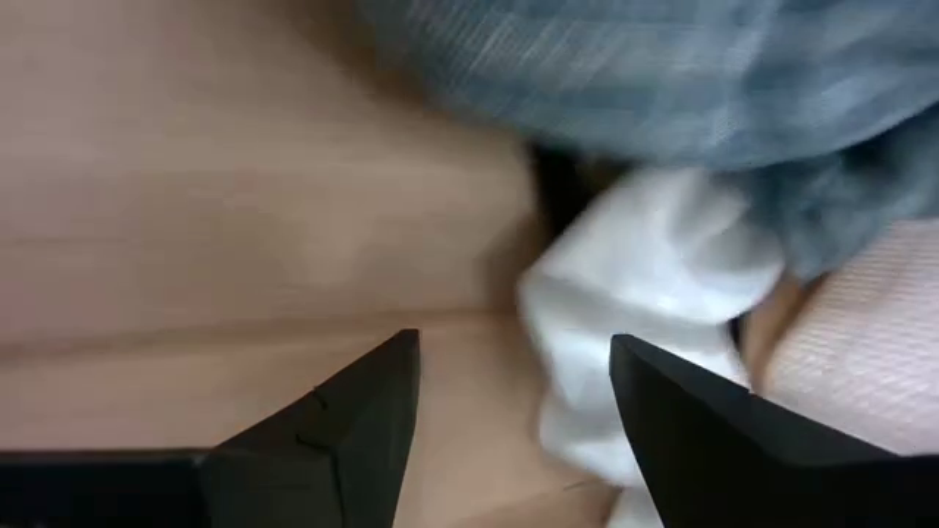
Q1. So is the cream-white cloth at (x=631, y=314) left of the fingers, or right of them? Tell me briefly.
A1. Right for the cream-white cloth at (x=631, y=314).

